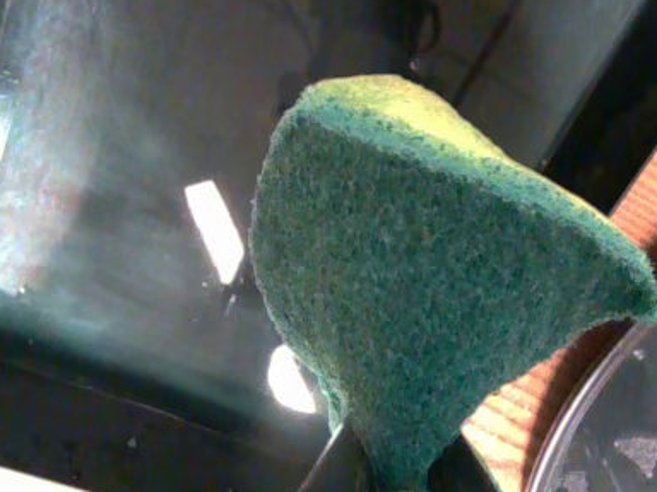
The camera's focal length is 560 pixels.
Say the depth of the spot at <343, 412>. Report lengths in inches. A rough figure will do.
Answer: 3 in
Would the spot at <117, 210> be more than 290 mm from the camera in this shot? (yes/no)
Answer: No
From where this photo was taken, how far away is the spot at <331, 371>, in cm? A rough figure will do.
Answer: 8 cm
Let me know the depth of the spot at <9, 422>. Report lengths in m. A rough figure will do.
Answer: 0.21 m
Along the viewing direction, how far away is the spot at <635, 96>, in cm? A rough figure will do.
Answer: 15 cm
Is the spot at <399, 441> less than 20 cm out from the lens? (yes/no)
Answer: Yes
